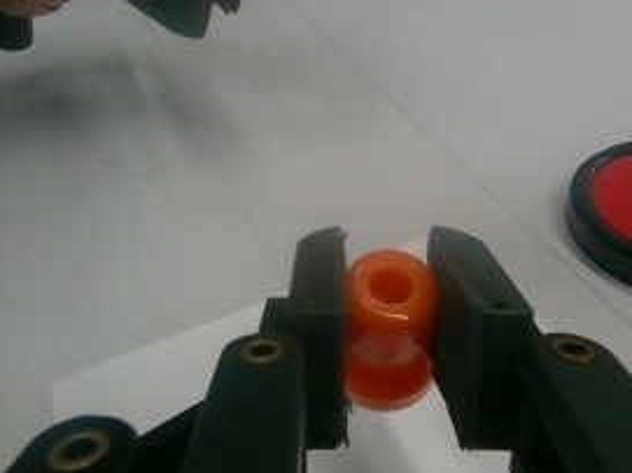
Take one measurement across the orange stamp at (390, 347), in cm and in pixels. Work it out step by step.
True size: about 2.9 cm
Edges: (389, 409), (394, 251)
Size in the image = sqrt((394 - 389)^2 + (409 - 251)^2) = 158 px
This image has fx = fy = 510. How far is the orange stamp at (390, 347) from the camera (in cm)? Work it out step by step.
Distance from the camera = focal length * true size / size in the image = 510 * 2.9 / 158 = 9.4 cm
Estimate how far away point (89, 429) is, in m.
0.06
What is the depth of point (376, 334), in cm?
9.0
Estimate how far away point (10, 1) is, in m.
0.23
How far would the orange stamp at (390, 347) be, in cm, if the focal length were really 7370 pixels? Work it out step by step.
Distance from the camera = focal length * true size / size in the image = 7370 * 2.9 / 158 = 135.3 cm
